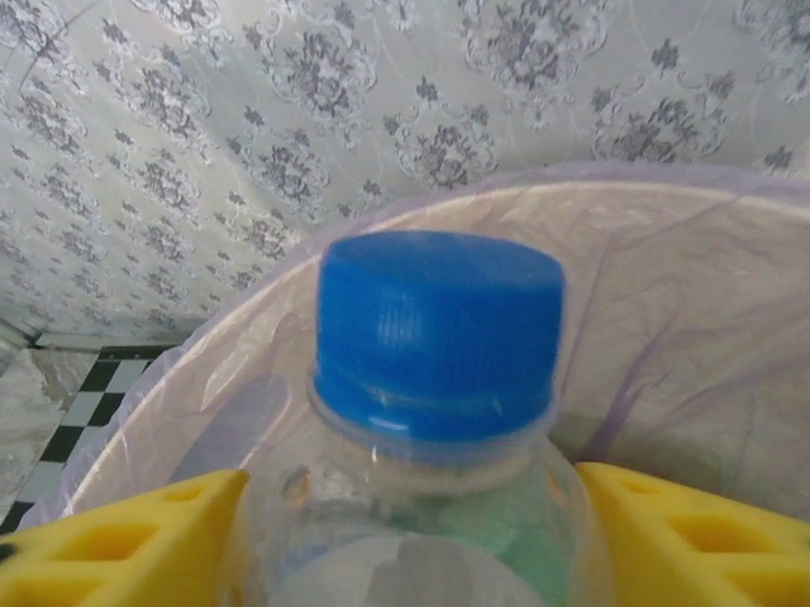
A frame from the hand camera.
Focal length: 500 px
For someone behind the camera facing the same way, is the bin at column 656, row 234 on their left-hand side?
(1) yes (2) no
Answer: (2) no
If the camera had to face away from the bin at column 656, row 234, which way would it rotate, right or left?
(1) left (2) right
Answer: (1) left
